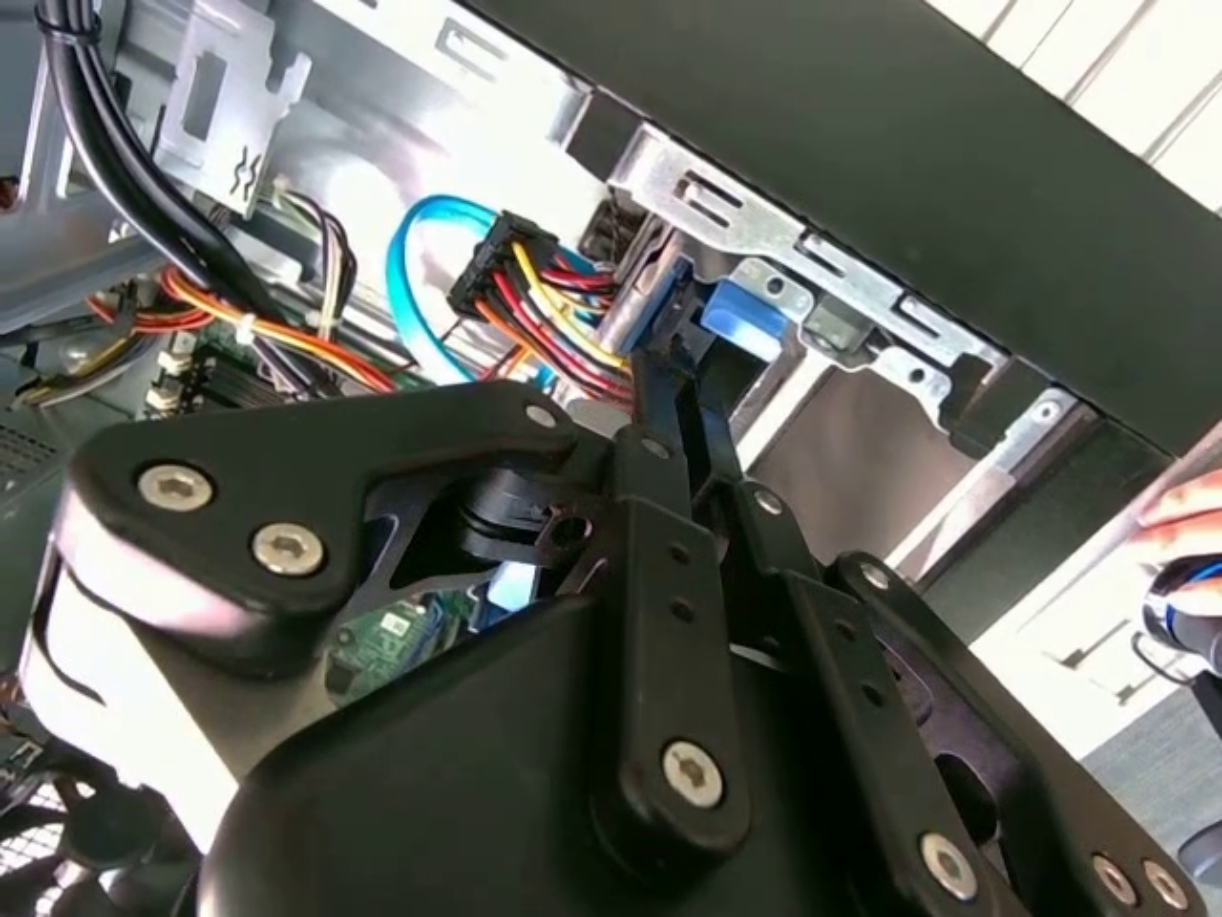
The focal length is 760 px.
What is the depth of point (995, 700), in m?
0.100
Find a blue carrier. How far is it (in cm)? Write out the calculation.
Location: (736, 318)
Edge pixels: (708, 299), (781, 340)
Size in the image = sqrt((781 - 708)**2 + (340 - 299)**2) = 84 px
Actual size ~ 1.7 cm
Depth = focal length * actual size / size in the image = 760 * 1.7 / 84 = 15.4 cm
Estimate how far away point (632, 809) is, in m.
0.061
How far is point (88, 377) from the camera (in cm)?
32.1
